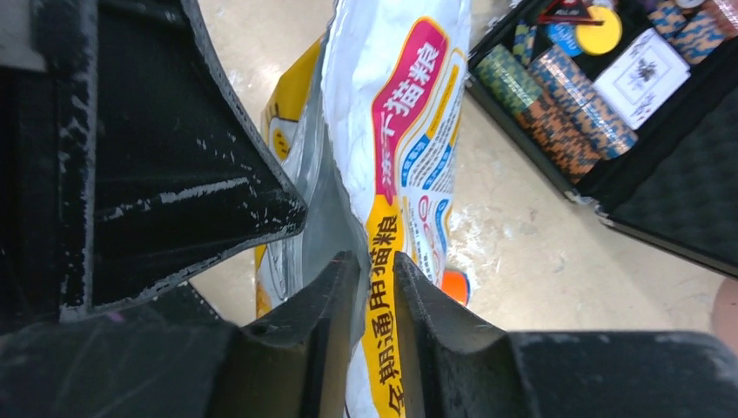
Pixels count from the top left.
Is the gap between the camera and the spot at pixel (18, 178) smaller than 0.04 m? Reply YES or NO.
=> NO.
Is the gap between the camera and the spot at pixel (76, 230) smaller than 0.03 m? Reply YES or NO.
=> NO.
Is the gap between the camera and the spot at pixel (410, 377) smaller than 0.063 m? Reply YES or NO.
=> NO.
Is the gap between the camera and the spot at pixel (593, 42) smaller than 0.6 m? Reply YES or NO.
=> YES.
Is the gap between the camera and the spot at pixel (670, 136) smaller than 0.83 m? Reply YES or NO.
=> YES.
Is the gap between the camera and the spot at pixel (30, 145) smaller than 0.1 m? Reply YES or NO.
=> YES.
